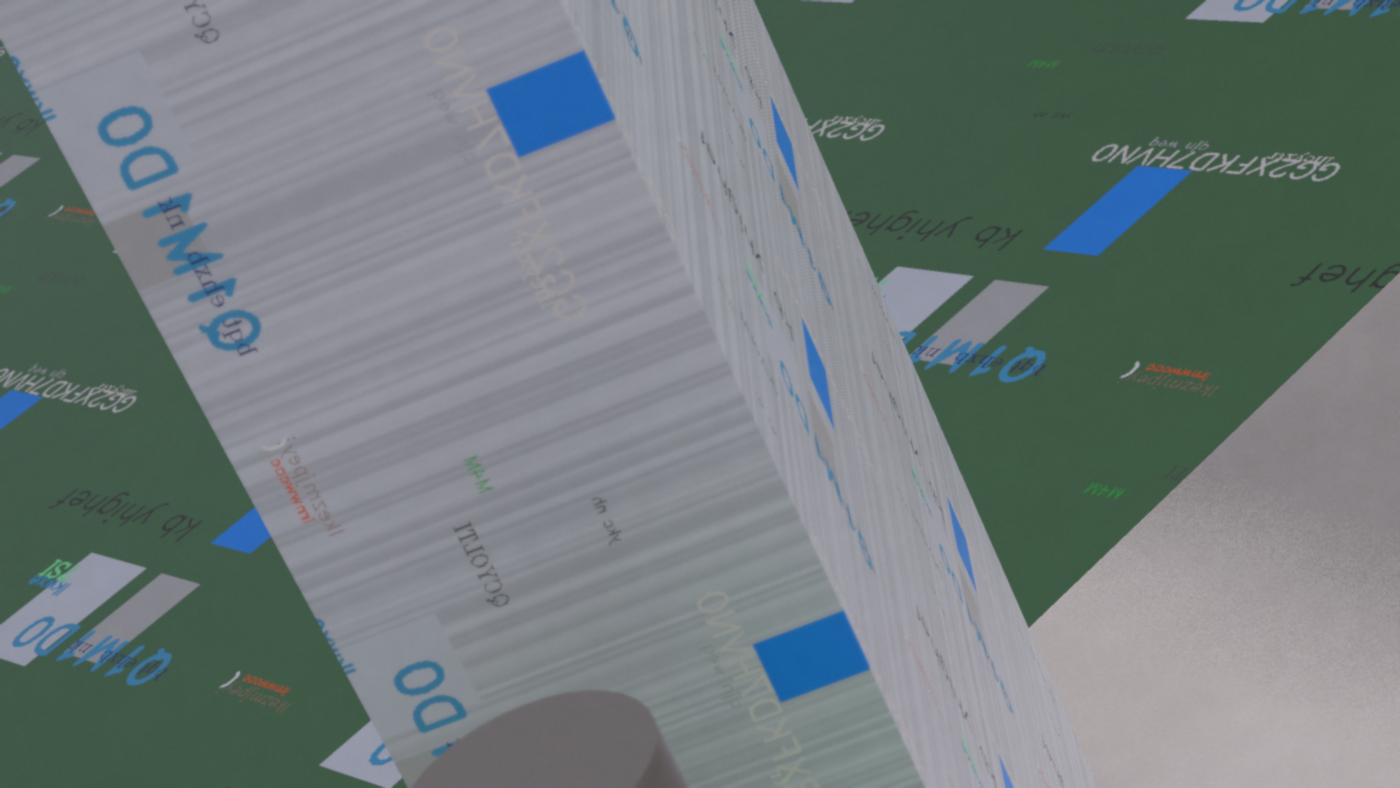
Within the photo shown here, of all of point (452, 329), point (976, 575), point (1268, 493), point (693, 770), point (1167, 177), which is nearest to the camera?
point (452, 329)

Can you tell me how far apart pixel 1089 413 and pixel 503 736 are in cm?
166.0

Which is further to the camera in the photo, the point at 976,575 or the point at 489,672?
the point at 976,575

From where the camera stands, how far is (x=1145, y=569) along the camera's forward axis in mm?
738

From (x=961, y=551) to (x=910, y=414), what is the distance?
23mm

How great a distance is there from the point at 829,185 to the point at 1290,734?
0.472ft

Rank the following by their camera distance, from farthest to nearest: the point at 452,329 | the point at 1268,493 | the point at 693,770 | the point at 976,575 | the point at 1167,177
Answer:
the point at 1167,177
the point at 1268,493
the point at 976,575
the point at 693,770
the point at 452,329

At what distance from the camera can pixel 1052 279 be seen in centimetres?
219.3

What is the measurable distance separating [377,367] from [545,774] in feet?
0.178

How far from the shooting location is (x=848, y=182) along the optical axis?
2.419 meters

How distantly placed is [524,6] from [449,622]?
77 mm

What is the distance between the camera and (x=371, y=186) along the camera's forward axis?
40.6cm

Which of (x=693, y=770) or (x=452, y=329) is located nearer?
(x=452, y=329)

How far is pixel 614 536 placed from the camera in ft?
1.404

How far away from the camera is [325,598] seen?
430 mm

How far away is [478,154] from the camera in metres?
0.405

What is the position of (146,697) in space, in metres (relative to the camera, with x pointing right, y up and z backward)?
(-0.327, -0.179, -2.201)

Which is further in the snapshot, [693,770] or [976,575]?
[976,575]

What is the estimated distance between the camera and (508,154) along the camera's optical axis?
0.405 m

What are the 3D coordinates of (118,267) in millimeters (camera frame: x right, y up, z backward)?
(-438, 95, -2806)

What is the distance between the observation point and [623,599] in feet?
1.417

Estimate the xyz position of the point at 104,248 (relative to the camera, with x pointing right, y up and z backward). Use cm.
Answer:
(-45.5, 11.1, -285.1)
